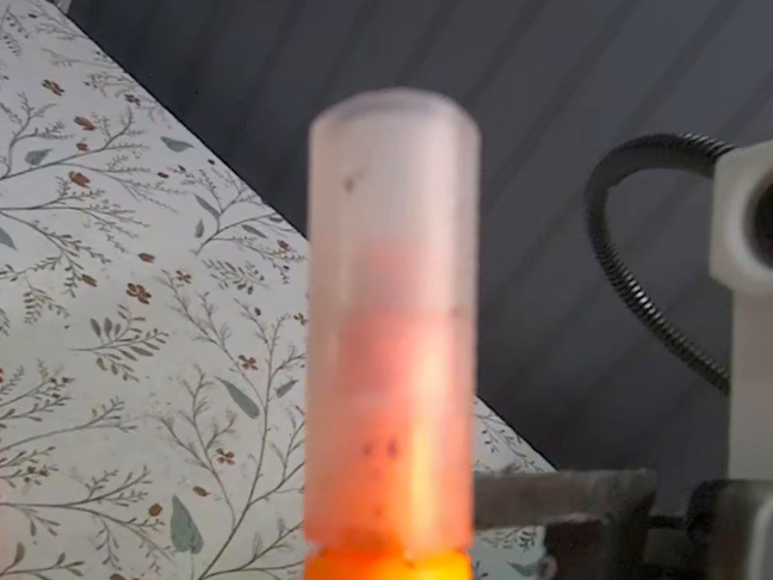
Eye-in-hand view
In the real world, how wide is the translucent pen cap located at (x=390, y=145) (inches)?
=> 0.6 in
Please report the distance between the lens and the translucent pen cap located at (x=390, y=145). Measure in inches.
=> 2.6 in
